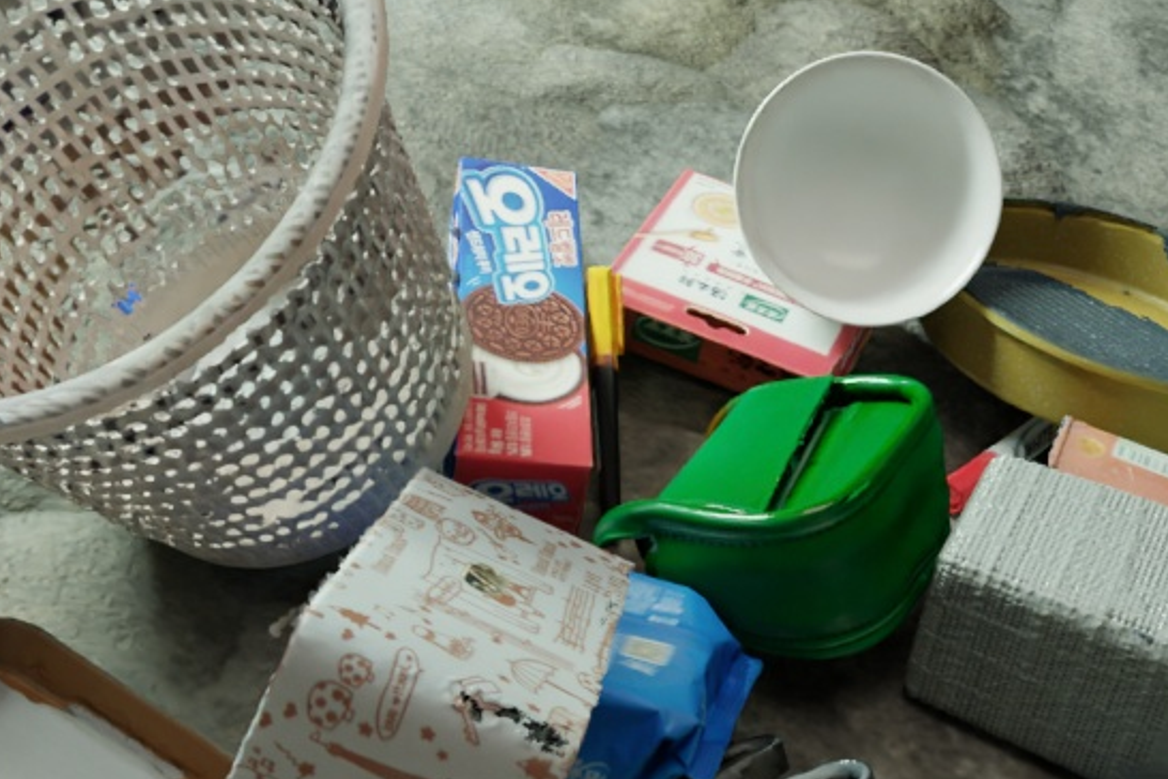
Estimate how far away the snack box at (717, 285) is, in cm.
90.7
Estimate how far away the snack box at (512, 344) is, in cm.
83.9
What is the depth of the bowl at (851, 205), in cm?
88.1
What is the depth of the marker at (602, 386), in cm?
82.2
